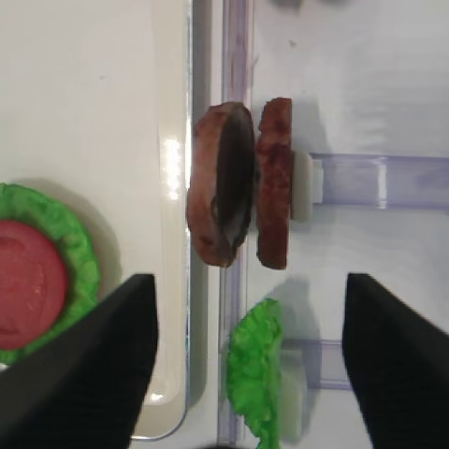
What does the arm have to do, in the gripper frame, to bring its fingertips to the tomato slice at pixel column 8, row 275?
left 5.9 in, then down 3.0 in, then forward 5.8 in
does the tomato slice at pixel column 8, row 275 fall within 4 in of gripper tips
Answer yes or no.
no
